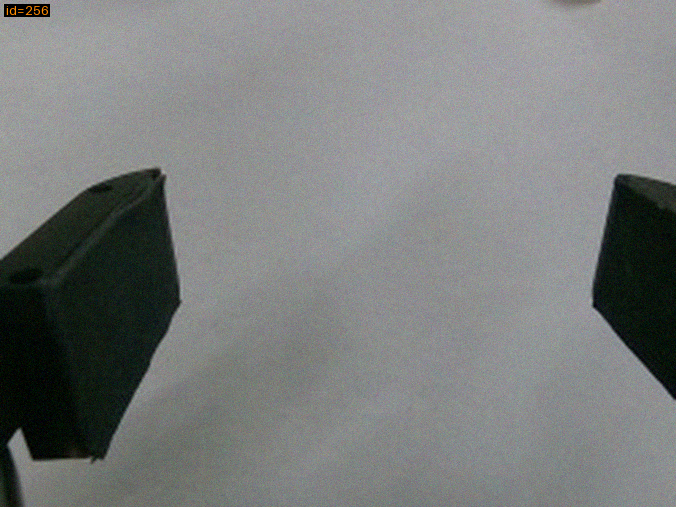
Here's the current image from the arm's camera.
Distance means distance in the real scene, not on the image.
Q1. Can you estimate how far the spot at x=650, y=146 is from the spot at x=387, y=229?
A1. 9.1 cm

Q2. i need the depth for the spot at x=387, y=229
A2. 15.8 cm

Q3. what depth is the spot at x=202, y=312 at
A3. 14.3 cm

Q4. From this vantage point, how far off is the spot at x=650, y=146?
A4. 17.9 cm

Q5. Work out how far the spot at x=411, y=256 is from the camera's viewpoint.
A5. 15.6 cm

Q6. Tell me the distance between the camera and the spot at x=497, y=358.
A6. 14.6 cm

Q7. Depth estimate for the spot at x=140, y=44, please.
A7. 17.5 cm

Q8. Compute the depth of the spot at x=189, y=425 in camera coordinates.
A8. 13.2 cm

